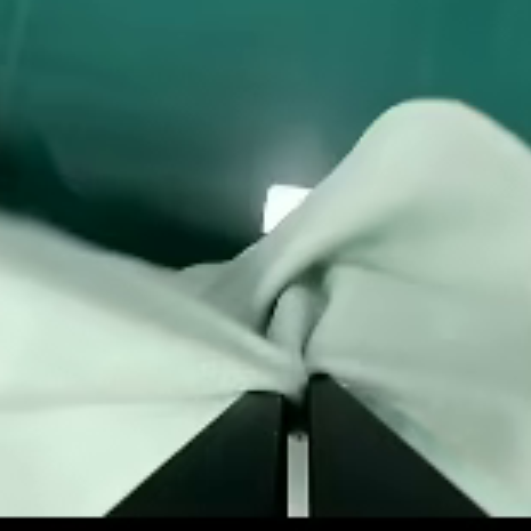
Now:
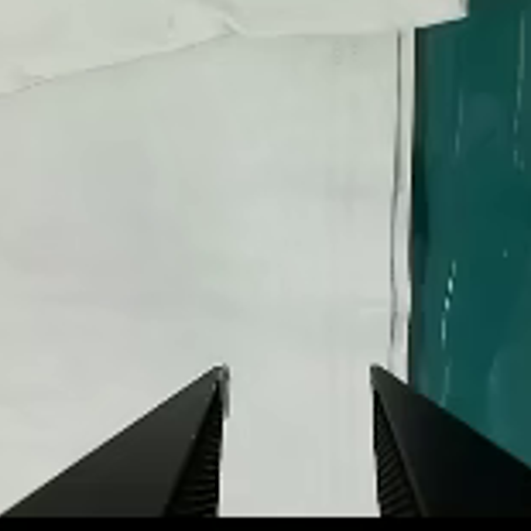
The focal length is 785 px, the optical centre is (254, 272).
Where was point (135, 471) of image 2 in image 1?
on the gripper
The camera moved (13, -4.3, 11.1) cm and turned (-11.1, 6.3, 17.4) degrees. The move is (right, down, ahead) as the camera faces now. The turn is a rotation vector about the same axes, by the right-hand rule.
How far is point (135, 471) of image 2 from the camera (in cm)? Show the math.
Same point in image 1: it moves with the camera, so can't triangulate
Depth ≈ 11.7 cm
